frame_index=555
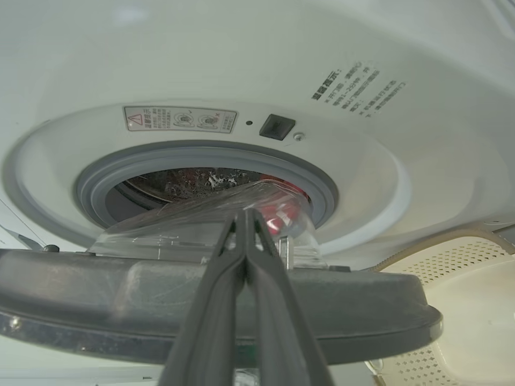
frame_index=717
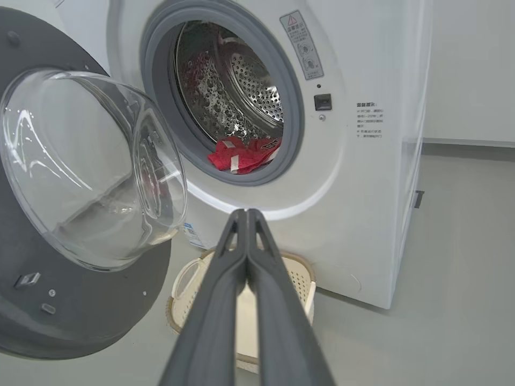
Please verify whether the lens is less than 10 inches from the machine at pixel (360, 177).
nope

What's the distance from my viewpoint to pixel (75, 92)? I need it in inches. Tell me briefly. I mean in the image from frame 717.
Somewhere near 11.2 inches.

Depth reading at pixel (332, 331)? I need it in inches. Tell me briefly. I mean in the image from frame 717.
I'd estimate 21.1 inches.

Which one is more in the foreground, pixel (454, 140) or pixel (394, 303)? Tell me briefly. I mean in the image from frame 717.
Pixel (394, 303) is closer to the camera.

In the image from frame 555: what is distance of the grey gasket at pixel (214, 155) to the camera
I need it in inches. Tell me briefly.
It's about 8.8 inches away.

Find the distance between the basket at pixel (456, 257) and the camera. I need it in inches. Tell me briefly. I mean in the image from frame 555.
The depth is 14.9 inches.

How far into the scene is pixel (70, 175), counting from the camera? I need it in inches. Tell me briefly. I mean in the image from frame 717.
Close to 10.4 inches.

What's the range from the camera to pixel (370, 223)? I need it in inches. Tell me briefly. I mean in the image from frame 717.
It's about 16.6 inches away.

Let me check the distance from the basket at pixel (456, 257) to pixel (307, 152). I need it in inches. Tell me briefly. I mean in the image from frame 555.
Estimated: 12.0 inches.

